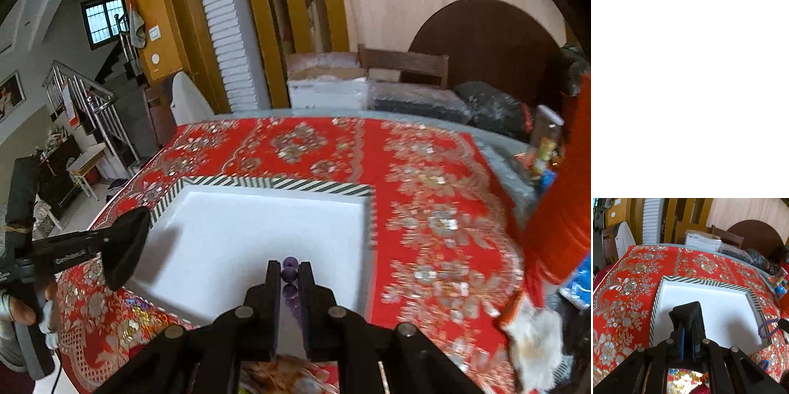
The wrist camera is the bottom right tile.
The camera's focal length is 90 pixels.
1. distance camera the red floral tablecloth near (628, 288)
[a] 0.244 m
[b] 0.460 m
a
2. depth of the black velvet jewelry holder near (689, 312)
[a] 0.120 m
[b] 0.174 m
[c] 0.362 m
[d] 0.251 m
a
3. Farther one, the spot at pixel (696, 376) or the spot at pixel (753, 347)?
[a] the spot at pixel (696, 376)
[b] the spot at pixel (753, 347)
b
